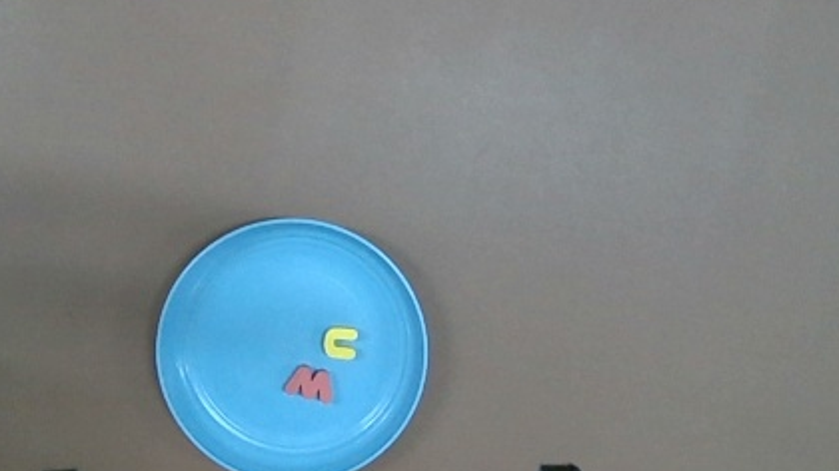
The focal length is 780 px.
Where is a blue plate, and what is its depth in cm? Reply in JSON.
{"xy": [290, 342], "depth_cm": 57.9}
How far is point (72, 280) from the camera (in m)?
0.58
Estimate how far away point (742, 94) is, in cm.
57.2
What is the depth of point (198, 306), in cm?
57.2
